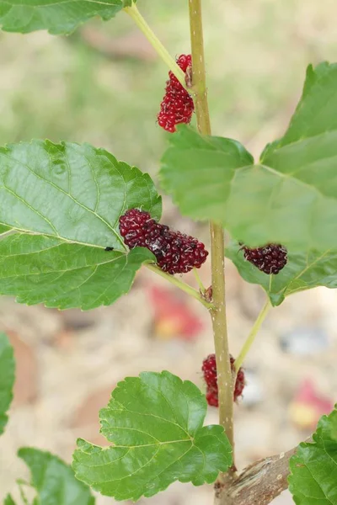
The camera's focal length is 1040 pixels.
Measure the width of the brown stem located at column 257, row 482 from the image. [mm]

14 millimeters

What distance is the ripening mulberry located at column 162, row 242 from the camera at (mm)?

347 millimeters

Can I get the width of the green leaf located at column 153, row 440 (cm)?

5.1 centimeters

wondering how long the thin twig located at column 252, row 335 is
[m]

0.027 meters

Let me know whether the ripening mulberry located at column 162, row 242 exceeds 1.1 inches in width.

no

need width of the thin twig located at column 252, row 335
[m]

0.002 meters

